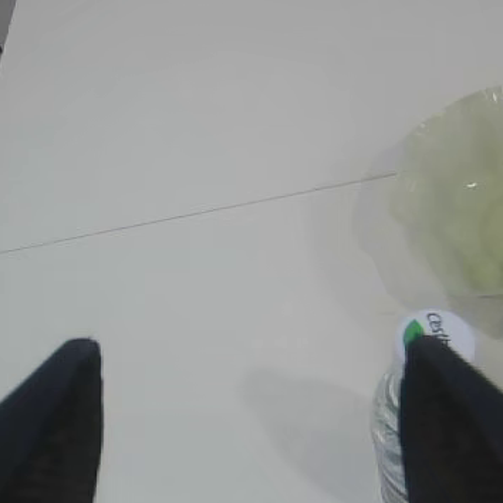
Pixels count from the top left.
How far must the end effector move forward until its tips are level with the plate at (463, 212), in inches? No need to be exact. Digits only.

15

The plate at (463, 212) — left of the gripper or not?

no

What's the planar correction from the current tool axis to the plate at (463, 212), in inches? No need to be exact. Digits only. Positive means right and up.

[6, -5]

